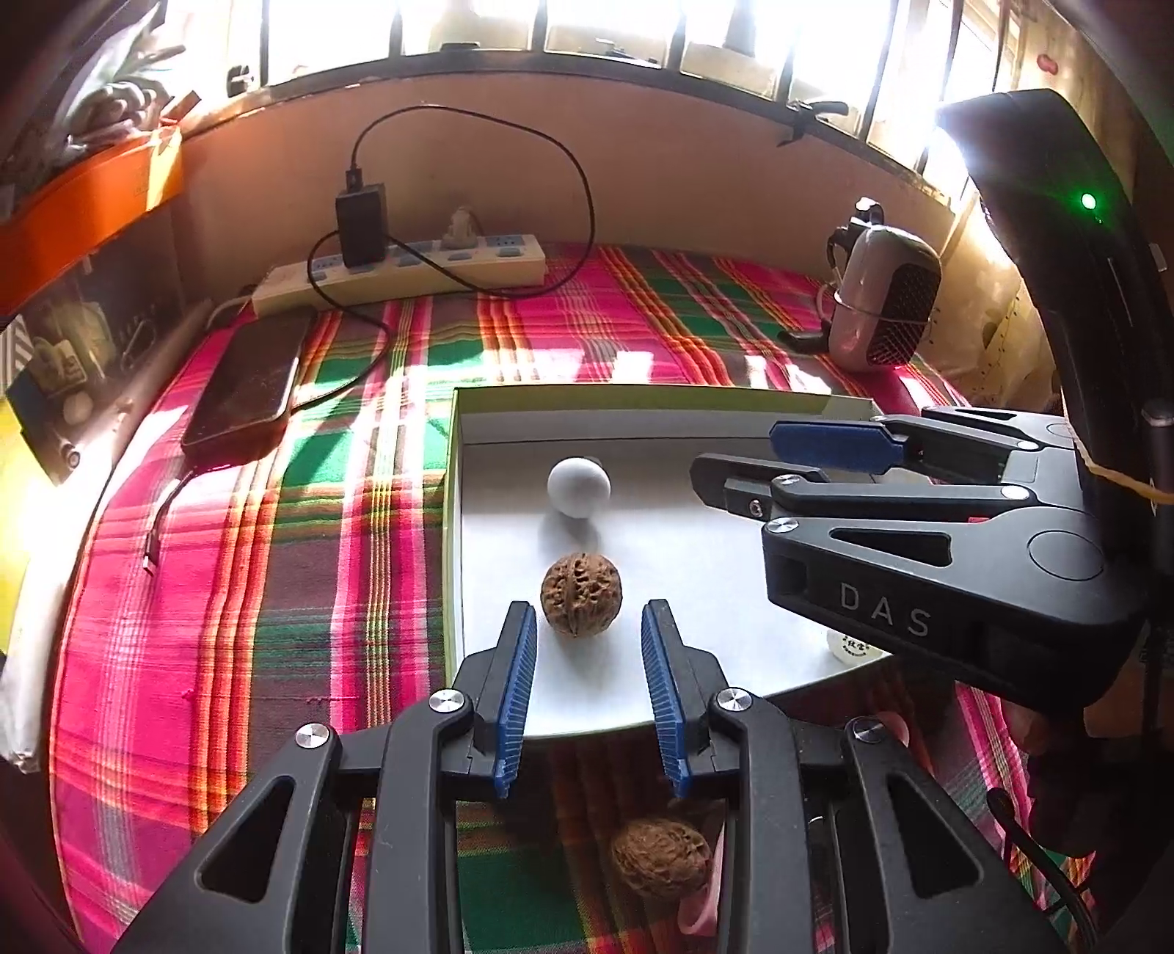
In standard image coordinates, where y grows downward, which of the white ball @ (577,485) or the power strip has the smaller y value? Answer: the power strip
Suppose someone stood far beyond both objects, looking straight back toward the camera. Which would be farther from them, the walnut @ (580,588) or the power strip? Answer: the walnut
